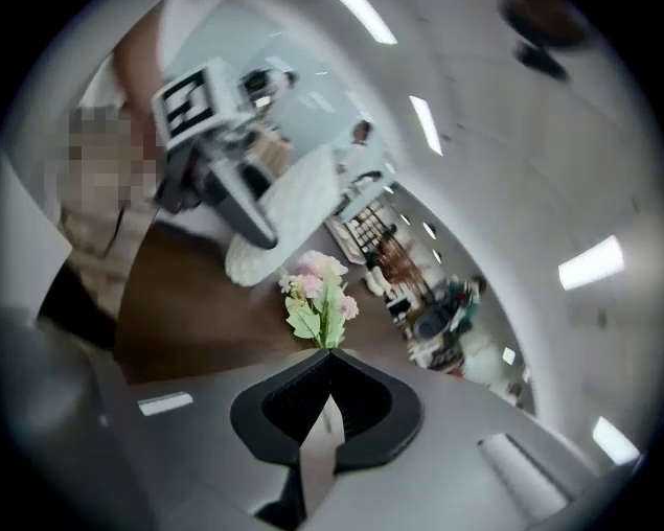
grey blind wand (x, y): Not in the image
the spot at pixel <186, 261> depth estimate (centimetres): 16.0
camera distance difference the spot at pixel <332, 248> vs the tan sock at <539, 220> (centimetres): No tan sock visible
